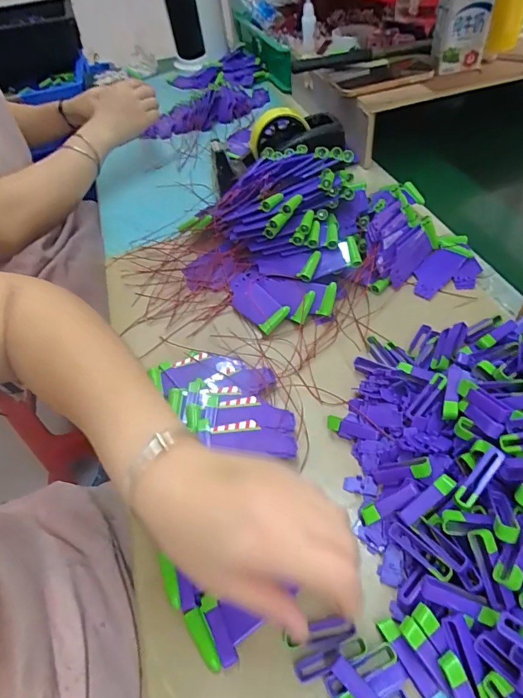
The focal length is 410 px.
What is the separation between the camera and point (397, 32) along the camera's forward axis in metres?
0.71

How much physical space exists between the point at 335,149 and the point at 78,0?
2010 mm

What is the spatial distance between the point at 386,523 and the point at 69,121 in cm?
89.8

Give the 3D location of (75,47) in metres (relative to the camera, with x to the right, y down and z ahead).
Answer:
(-0.471, -0.764, 1.087)

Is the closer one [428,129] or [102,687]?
[102,687]

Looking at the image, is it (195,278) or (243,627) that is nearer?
(243,627)

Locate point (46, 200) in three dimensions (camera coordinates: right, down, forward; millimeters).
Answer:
(-297, -205, 590)

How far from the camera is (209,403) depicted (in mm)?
360

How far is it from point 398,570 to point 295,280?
298mm

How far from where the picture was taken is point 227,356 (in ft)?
1.36

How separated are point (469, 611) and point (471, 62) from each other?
73.4cm

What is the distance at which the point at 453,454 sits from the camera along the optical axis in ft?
0.98

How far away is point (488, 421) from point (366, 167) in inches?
20.77

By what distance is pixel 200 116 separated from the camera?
31.02 inches

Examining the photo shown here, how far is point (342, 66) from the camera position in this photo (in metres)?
0.69

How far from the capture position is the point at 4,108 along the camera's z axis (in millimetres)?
696

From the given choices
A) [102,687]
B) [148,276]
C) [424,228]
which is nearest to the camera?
[102,687]

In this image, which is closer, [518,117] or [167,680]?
[167,680]

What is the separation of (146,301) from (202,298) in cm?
7.1

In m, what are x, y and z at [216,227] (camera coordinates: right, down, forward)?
(-0.054, -0.148, 0.510)

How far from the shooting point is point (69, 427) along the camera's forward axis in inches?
41.20

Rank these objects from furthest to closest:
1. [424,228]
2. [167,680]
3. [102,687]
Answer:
[424,228]
[102,687]
[167,680]

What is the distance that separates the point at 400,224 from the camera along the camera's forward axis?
1.602 ft
